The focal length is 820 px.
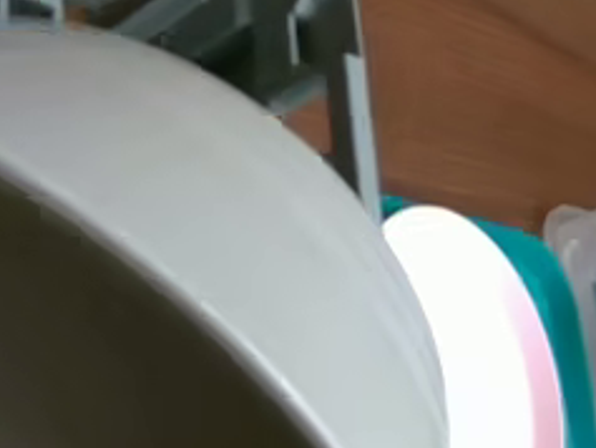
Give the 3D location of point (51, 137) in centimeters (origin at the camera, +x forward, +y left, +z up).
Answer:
(6.8, 1.9, 0.7)

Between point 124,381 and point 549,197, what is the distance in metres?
0.497

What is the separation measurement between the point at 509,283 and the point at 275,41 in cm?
23.5

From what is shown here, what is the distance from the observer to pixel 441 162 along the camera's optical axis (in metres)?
0.486

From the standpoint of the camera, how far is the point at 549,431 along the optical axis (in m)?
0.449

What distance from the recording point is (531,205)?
55.9cm

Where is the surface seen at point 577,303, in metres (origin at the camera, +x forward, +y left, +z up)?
(0.520, -0.185, -0.052)

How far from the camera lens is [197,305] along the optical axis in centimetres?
6.4

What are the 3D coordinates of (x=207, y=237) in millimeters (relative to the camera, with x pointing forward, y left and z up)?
(71, 7, -1)

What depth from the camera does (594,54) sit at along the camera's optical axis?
704mm

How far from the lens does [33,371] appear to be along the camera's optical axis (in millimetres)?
137

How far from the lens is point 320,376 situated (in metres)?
0.070

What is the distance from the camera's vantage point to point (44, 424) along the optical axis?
139mm

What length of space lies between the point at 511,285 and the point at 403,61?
14.8 cm

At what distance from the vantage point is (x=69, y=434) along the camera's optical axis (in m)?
0.139

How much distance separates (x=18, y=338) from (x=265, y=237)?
0.072 m
